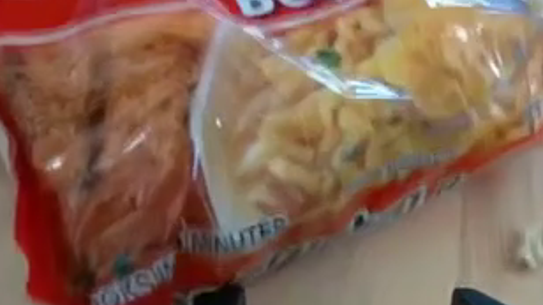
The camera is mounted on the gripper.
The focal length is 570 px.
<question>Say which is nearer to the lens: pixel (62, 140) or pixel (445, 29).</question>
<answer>Pixel (62, 140)</answer>
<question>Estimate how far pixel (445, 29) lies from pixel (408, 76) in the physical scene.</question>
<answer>0.015 m</answer>
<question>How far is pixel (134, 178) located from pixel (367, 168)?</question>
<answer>0.042 m</answer>
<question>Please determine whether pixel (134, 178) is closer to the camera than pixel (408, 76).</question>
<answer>Yes</answer>
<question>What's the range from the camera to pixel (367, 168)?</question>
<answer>0.104 m</answer>
